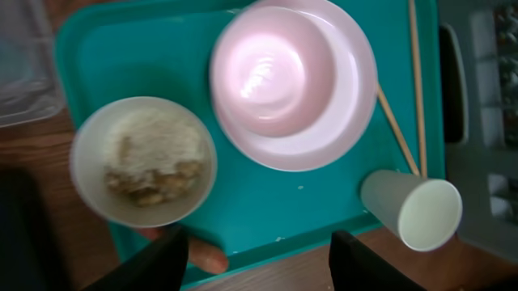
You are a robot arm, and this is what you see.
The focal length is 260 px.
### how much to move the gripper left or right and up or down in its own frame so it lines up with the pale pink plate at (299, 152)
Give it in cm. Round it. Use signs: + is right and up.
(5, -7)

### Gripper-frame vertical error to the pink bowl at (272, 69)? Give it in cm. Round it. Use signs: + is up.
2

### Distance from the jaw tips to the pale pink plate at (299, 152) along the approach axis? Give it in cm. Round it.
20

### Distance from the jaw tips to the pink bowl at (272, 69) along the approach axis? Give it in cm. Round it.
22

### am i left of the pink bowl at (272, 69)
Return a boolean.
true

